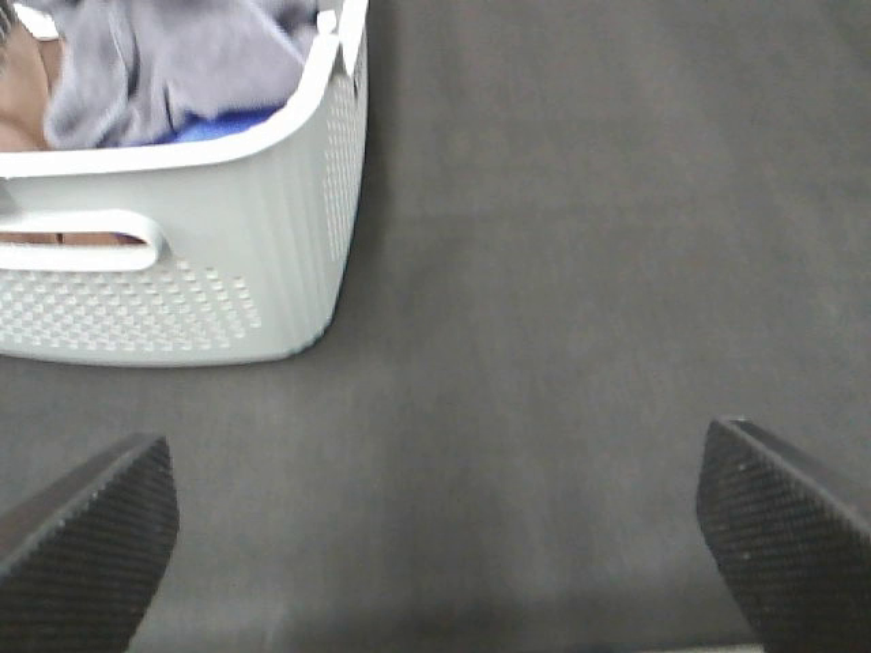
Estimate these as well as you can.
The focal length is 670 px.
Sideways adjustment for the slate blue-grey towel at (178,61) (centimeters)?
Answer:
left by 14.8 cm
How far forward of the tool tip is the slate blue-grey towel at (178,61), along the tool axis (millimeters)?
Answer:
332 mm
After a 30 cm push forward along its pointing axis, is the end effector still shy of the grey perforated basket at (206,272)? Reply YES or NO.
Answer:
NO
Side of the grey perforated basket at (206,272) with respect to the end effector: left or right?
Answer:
left
